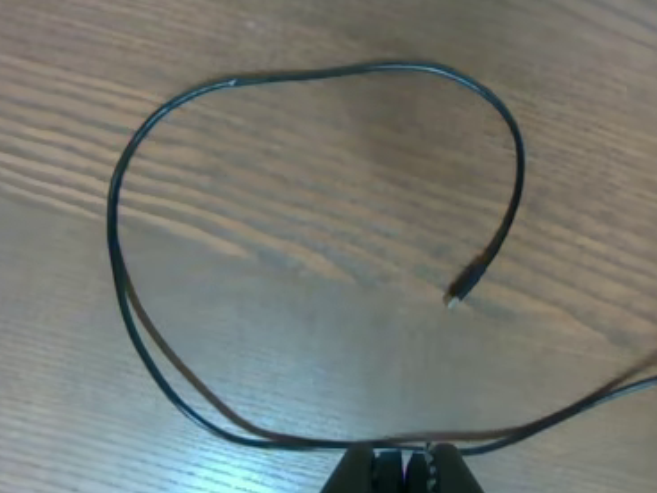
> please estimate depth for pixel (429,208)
13.7in
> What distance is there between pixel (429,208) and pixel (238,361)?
5.7in
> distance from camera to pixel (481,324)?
13.5in
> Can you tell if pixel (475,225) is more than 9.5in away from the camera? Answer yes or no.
yes
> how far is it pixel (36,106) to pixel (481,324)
11.3in
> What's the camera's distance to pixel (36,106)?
14.0in
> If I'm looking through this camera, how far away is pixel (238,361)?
13.5in
